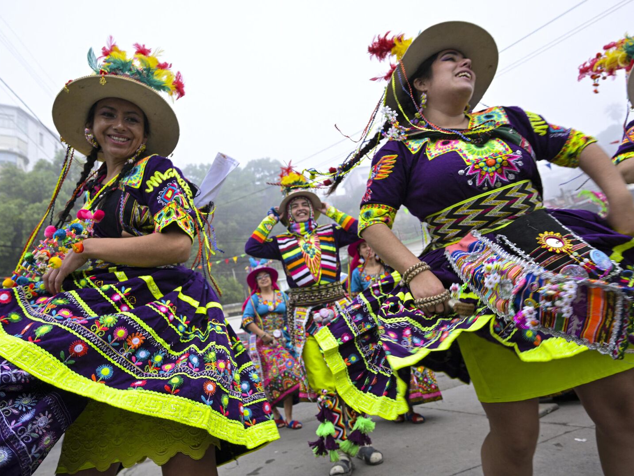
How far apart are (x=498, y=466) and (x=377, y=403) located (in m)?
0.51

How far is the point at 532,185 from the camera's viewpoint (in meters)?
1.83

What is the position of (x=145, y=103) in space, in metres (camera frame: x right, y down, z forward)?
(-0.81, -0.64, 2.38)

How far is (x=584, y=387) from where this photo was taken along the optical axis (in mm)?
1665

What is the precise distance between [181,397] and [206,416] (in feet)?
0.35

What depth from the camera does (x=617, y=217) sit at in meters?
1.73

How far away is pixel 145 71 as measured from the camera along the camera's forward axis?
2414mm

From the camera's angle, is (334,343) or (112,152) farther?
(112,152)

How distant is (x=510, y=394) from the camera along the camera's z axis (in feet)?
5.70

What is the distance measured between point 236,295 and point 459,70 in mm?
38709

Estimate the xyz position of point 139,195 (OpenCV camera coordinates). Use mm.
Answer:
(-735, -179, 2089)

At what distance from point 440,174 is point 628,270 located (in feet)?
2.33

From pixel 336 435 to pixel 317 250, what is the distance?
1633mm

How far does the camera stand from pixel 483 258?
1542 millimetres

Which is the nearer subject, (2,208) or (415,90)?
(415,90)

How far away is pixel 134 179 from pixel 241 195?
192 ft

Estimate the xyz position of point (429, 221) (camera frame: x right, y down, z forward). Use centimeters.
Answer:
(46, -7, 194)

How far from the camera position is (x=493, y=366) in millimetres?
1804

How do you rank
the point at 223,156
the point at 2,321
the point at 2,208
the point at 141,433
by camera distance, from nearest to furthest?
the point at 2,321, the point at 141,433, the point at 223,156, the point at 2,208

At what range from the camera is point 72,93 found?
2357mm

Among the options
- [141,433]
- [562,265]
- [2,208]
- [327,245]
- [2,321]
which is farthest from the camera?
[2,208]

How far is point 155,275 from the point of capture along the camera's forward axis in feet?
6.45

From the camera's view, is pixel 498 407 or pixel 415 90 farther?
pixel 415 90
